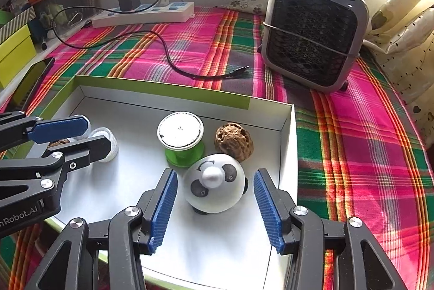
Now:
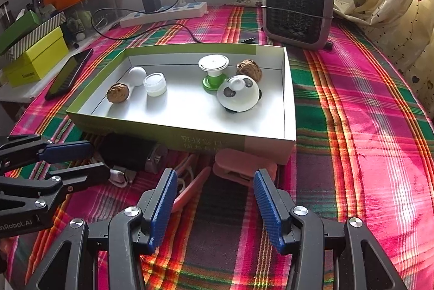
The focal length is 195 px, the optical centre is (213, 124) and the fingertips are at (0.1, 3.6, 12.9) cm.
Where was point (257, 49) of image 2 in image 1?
[251, 103]
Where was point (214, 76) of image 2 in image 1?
[182, 151]
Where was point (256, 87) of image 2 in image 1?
[242, 175]
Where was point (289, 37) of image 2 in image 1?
[295, 72]
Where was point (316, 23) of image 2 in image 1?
[336, 60]
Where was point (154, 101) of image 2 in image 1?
[102, 170]
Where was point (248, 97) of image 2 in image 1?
[226, 195]
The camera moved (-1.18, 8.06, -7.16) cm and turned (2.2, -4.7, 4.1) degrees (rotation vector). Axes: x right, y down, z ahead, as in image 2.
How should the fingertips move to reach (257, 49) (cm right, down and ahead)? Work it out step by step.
Same point in image 1: (251, 103)
Lens distortion: too large to triangulate
Estimated depth ≈ 23.0 cm
Right of the camera ≈ 5.5 cm
Down from the camera ≈ -9.4 cm
Offset = (right, down, depth) − fingertips = (5.5, -9.4, 23.0) − (0.1, 3.6, 12.9) = (5.4, -13.0, 10.1) cm
Between the fingers? no
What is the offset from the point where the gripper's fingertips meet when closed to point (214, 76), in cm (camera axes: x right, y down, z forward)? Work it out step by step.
Same point in image 1: (182, 151)
Lens distortion: small
Without the rotation = (182, 151) rotated by (-2.2, 4.7, -4.1) degrees = (200, 160)
Shift in y = 160 − 76 = 84 px
Pixels from centre = 160 − 124 = 36 px
Depth = (focal length × move down − pixels from centre × move ahead) / shift = (195 × 8.06 − 36 × (-7.16)) / 84 = (1571.7 − (-257.76)) / 84 = 1829.46 / 84 = 21.8 cm
Right of the camera = (x − centre x) × depth / focal length = (214 − 213) × 21.8 / 195 = 0.1 cm
Down from the camera = (y − centre y) × depth / focal length = (76 − 124) × 21.8 / 195 = -5.4 cm
Offset = (right, down, depth) − fingertips = (0.1, -5.4, 21.8) − (0.1, 3.6, 12.9) = (0.0, -9.0, 8.9) cm
Between the fingers? no
